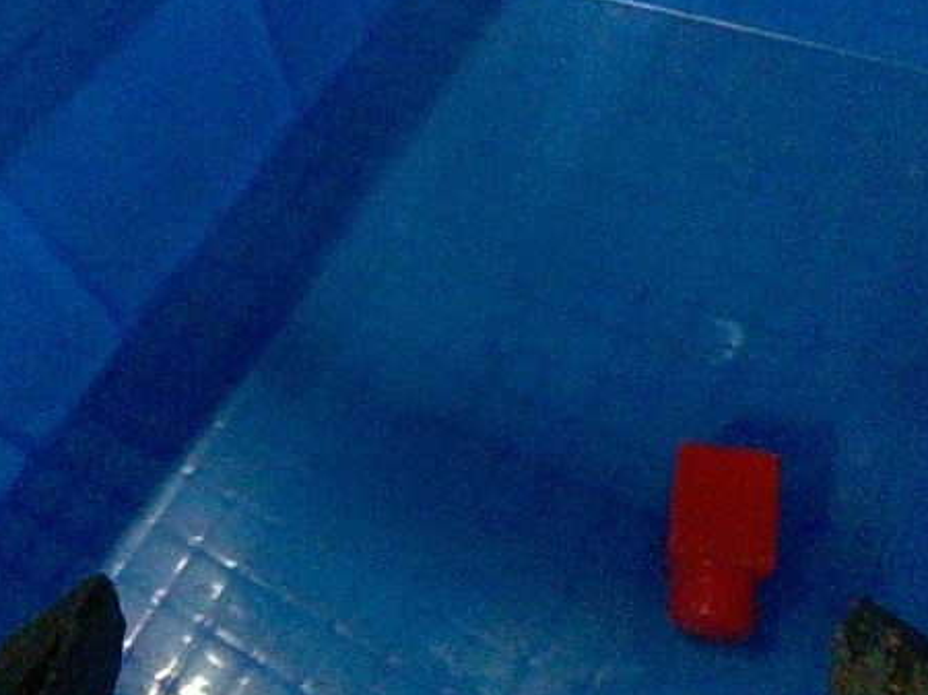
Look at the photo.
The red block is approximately 0.032 metres in width.
